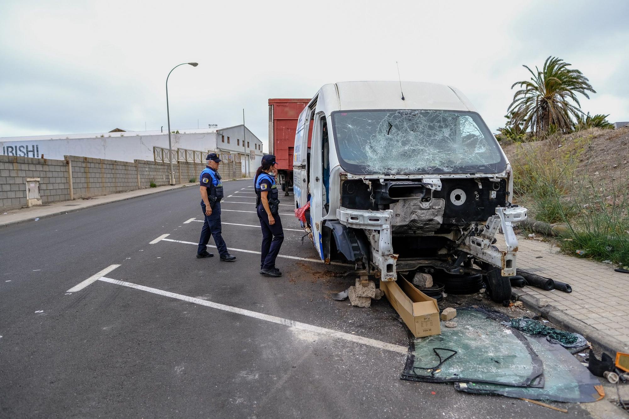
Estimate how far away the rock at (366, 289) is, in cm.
455.5
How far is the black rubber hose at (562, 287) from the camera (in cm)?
465.6
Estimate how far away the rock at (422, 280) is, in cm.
464.5
